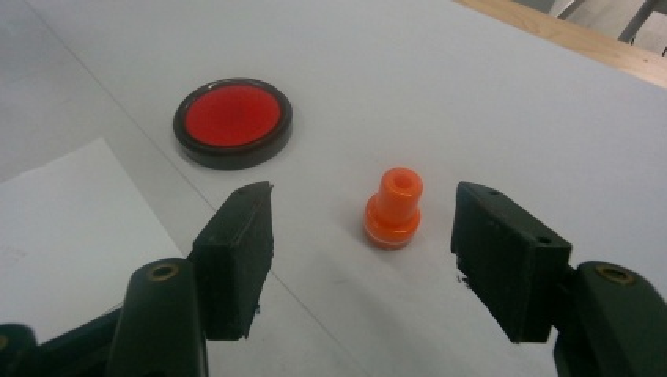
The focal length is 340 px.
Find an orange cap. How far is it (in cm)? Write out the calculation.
Pixel: (392, 217)
Opposite edges: (367, 205), (419, 210)
Apparent span = √((419 − 367)² + (210 − 205)²) = 52 px
True span ≈ 2.4 cm
Depth = focal length × true span / apparent span = 340 × 2.4 / 52 = 15.7 cm
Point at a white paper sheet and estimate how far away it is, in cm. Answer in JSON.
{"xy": [82, 231], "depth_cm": 16.6}
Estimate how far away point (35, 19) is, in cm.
28.4
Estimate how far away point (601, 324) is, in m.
0.06
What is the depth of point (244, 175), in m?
0.19
